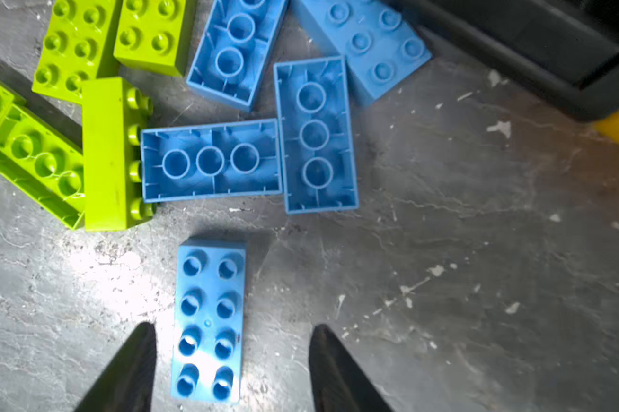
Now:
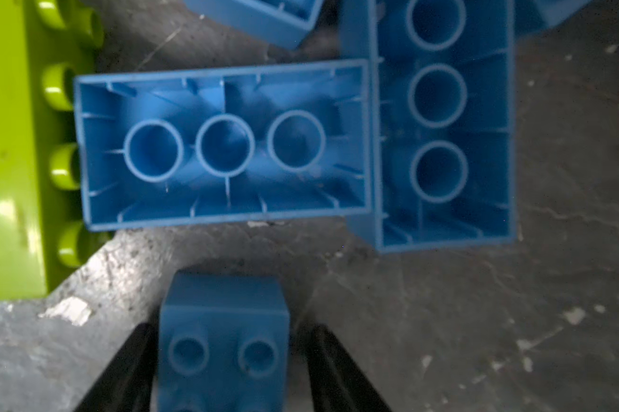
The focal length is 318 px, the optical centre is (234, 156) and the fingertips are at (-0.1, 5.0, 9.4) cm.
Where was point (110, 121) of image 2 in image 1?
[156, 151]
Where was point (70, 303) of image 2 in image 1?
[129, 255]
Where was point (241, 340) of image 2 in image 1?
[218, 262]
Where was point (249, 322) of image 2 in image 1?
[223, 254]
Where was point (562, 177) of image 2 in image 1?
[417, 181]
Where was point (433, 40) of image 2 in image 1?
[310, 108]
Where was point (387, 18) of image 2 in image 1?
[287, 98]
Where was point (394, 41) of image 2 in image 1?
[295, 108]
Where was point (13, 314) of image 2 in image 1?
[98, 262]
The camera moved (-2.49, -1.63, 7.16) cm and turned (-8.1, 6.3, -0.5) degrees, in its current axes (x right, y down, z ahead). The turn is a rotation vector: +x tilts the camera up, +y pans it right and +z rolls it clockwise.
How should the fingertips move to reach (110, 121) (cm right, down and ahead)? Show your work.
In image 1: (156, 151)
Lens distortion: small
With the camera's turn undone = (156, 151) rotated by (8.1, -6.3, 0.5) degrees = (117, 104)
Shift in y = 104 - 121 = -17 px
Pixels from centre = 104 - 156 = -52 px
Depth = (focal length * move down - pixels from centre * move ahead) / shift = (318 * (-1.63) - (-52) * 7.16) / (-17) = (-518.34 - (-372.32)) / (-17) = -146.02 / (-17) = 8.6 cm
Right of the camera = (x - centre x) * depth / focal length = (110 - 234) * 8.6 / 318 = -3.4 cm
Down from the camera = (y - centre y) * depth / focal length = (121 - 156) * 8.6 / 318 = -0.9 cm
From the fingertips = (right, down, depth) - fingertips = (-3.4, -0.9, 8.6) - (-0.1, 5.0, 9.4) = (-3.3, -5.9, -0.8) cm
If I closed now, would that point be between the fingertips? no
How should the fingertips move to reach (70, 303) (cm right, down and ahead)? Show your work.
In image 1: (129, 255)
Lens distortion: small
With the camera's turn undone = (129, 255) rotated by (8.1, -6.3, 0.5) degrees = (92, 210)
Shift in y = 210 - 303 = -93 px
Pixels from centre = 210 - 156 = 54 px
Depth = (focal length * move down - pixels from centre * move ahead) / shift = (318 * (-1.63) - 54 * 7.16) / (-93) = (-518.34 - 386.64) / (-93) = -904.98 / (-93) = 9.7 cm
Right of the camera ~ -5.0 cm
Down from the camera ~ 4.2 cm
From the fingertips = (right, down, depth) - fingertips = (-5.0, 4.2, 9.7) - (-0.1, 5.0, 9.4) = (-4.9, -0.8, 0.3) cm
If I closed now, would that point be between the fingertips? maybe
